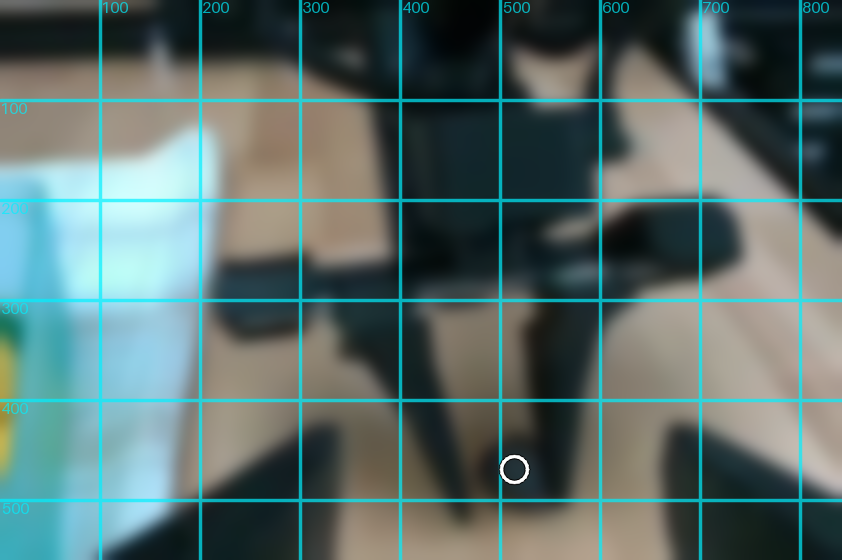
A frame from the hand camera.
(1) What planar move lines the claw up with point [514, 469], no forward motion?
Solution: 18mm right, then 86mm down
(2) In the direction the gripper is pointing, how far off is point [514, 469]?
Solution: 148mm
